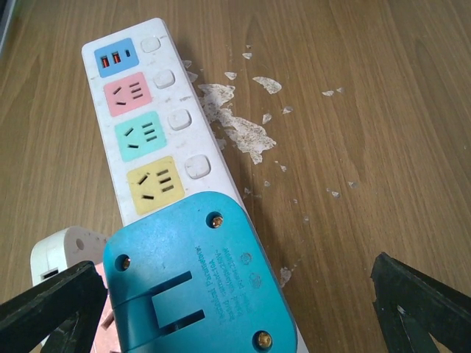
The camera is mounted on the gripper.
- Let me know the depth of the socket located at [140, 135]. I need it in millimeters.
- It's about 210 millimeters away.
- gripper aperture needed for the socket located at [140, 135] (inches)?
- The socket located at [140, 135]: about 1.3 inches.
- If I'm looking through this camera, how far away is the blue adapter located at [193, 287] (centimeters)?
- I'd say 9.3 centimeters.
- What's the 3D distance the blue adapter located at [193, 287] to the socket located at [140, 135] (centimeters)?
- Roughly 14.6 centimeters.
